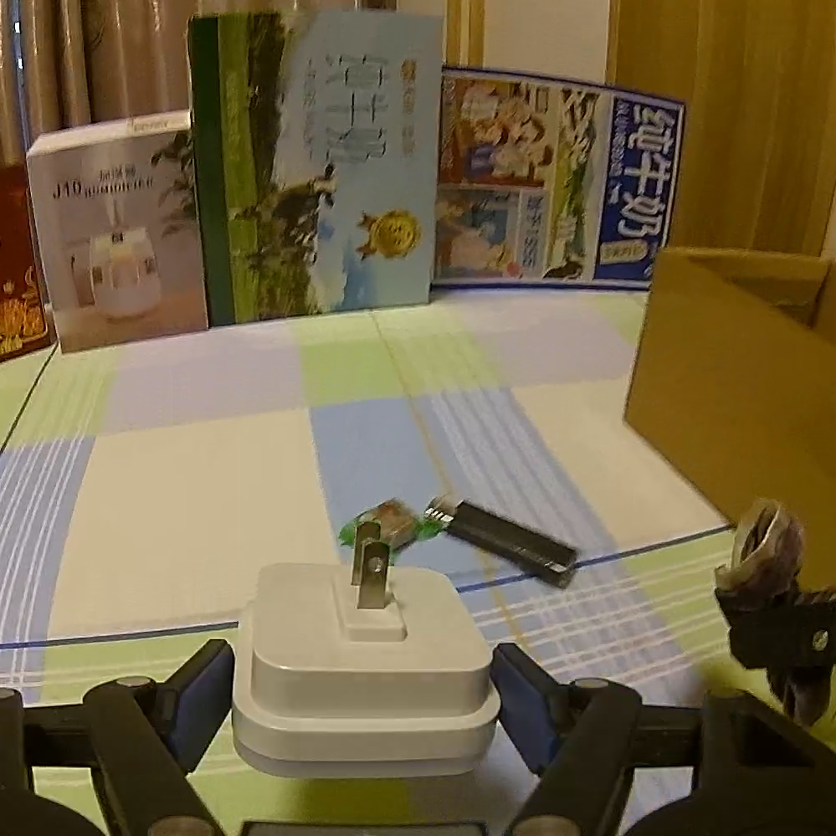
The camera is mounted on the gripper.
The camera is separated from the open cardboard box by ten inches.
Depth comparison of the black lighter and the white plug adapter: the farther is the black lighter.
To fit around the white plug adapter, the fingers should spread two inches.
